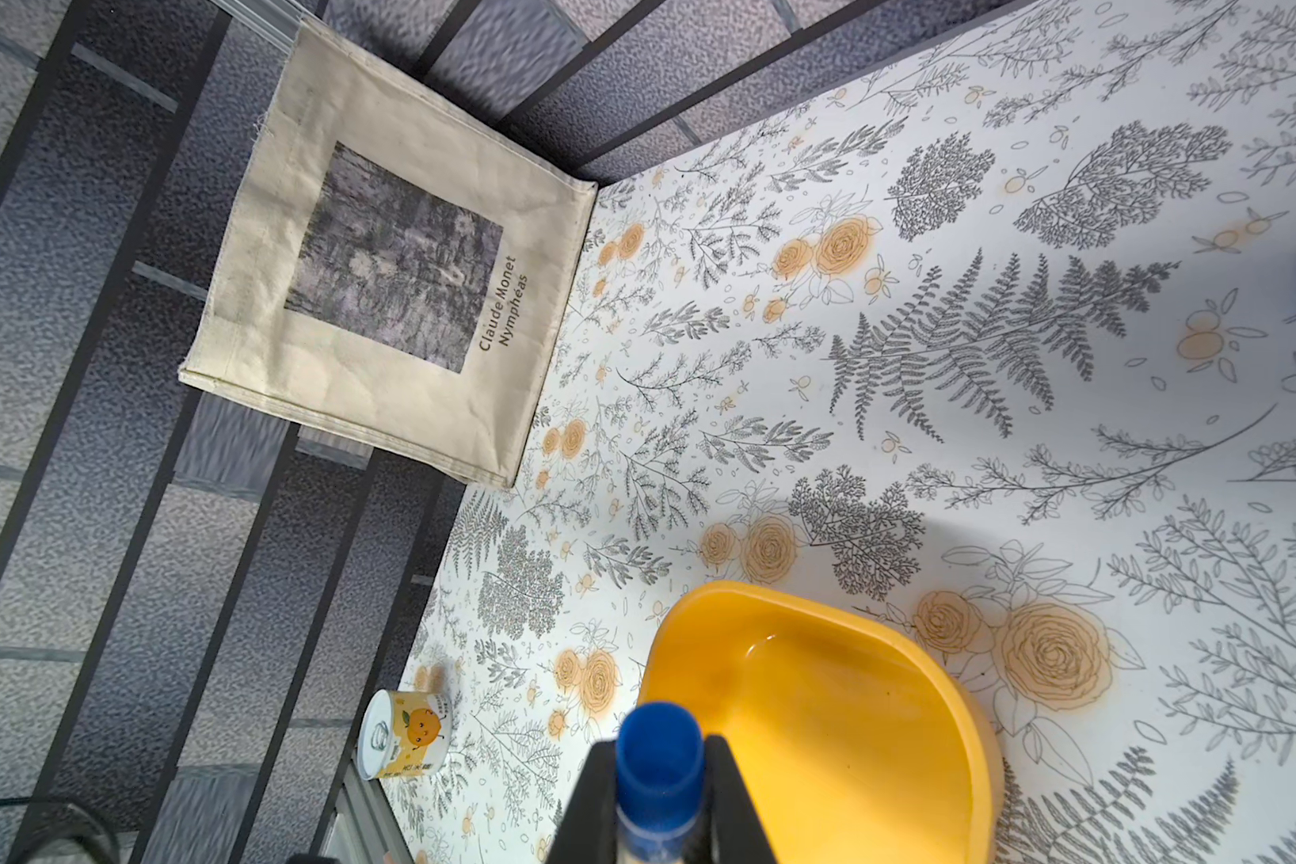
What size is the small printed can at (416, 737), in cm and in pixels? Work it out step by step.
Real size ~ 8.9 cm
Edges: (359, 734), (449, 739)
Size in the image = sqrt((449 - 359)**2 + (739 - 734)**2) = 90 px
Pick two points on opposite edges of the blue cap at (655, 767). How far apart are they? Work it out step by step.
Real size ~ 1.4 cm
Edges: (616, 767), (703, 767)
Size in the image = 703 - 616 = 87 px
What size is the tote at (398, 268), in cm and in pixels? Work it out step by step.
Real size ~ 34.9 cm
Edges: (341, 435), (454, 107)
Size in the image = sqrt((454 - 341)**2 + (435 - 107)**2) = 347 px
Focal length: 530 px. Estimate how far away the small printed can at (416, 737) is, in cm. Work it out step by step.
Distance from the camera = focal length * real size / size in the image = 530 * 8.9 / 90 = 52.4 cm
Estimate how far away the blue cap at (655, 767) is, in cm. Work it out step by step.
Distance from the camera = focal length * real size / size in the image = 530 * 1.4 / 87 = 8.5 cm
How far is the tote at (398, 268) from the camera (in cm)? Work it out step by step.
Distance from the camera = focal length * real size / size in the image = 530 * 34.9 / 347 = 53.3 cm
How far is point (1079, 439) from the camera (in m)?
0.233
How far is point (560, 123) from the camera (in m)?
0.591
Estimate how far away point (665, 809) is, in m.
0.080
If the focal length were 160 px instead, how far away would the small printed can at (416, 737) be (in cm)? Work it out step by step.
Distance from the camera = focal length * real size / size in the image = 160 * 8.9 / 90 = 15.8 cm
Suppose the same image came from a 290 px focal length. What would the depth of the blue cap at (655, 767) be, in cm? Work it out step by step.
Distance from the camera = focal length * real size / size in the image = 290 * 1.4 / 87 = 4.7 cm
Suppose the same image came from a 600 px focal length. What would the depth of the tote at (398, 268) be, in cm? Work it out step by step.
Distance from the camera = focal length * real size / size in the image = 600 * 34.9 / 347 = 60.3 cm
